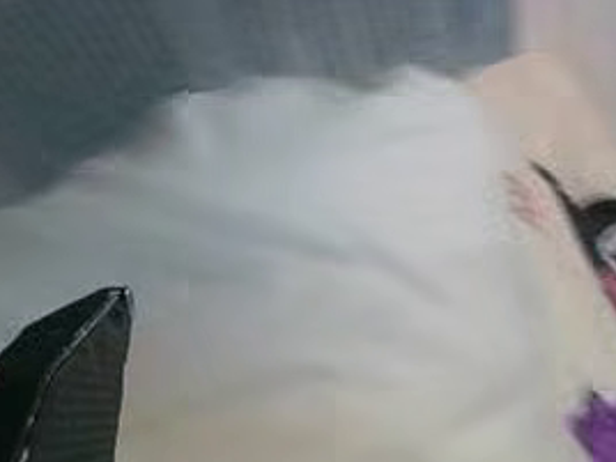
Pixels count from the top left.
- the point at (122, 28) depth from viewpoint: 25.2 centimetres
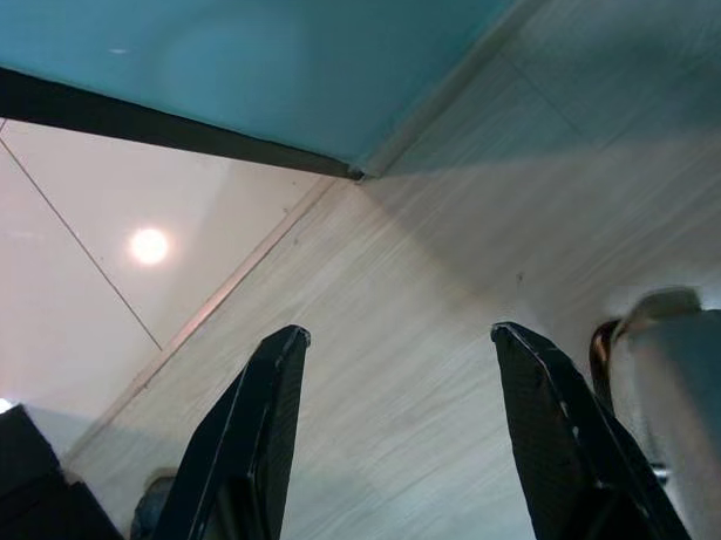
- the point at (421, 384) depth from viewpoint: 63.2 centimetres
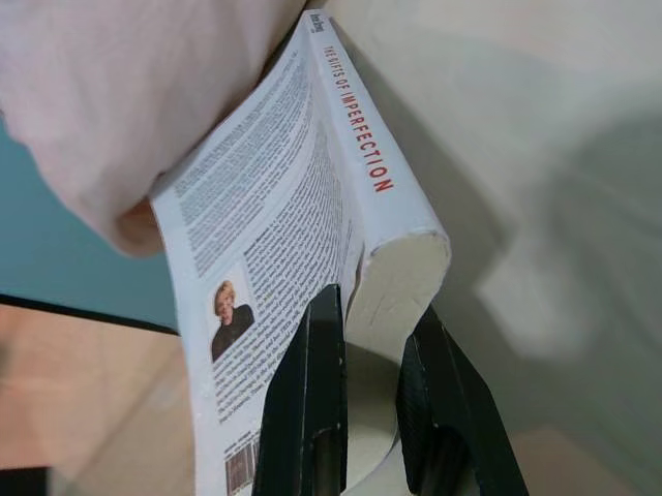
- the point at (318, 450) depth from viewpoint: 6.5 centimetres
